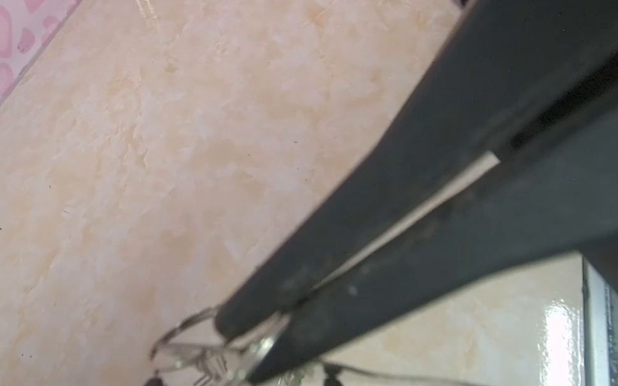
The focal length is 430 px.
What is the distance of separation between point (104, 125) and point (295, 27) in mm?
280

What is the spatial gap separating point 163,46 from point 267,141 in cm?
23.6

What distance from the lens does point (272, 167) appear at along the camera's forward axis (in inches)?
17.97

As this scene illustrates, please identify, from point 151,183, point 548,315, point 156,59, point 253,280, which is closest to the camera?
point 253,280

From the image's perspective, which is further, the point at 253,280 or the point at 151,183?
the point at 151,183

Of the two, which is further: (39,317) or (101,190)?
(101,190)

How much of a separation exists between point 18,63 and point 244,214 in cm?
47.6

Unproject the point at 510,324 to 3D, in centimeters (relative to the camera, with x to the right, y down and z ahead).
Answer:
(15.0, 9.3, 36.8)

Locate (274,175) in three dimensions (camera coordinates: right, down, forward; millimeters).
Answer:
(-40, -18, 450)

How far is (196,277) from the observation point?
403mm

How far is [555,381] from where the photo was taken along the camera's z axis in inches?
13.70

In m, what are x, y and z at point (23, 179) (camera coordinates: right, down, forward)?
(-0.357, -0.015, 0.480)

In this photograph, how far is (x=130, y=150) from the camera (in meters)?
0.485

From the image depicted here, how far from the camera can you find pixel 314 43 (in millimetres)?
543

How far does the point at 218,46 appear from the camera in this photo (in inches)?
21.99

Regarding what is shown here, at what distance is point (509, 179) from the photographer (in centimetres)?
5.3

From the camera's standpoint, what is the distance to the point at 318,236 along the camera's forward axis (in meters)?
0.058

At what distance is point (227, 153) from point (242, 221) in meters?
0.085

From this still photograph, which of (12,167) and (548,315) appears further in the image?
(12,167)

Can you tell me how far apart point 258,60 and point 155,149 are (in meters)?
0.171

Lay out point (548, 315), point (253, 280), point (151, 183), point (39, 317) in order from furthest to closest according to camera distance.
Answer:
point (151, 183) > point (39, 317) > point (548, 315) > point (253, 280)

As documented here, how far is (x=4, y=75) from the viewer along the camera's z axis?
1.900ft

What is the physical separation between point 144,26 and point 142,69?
9.1 centimetres
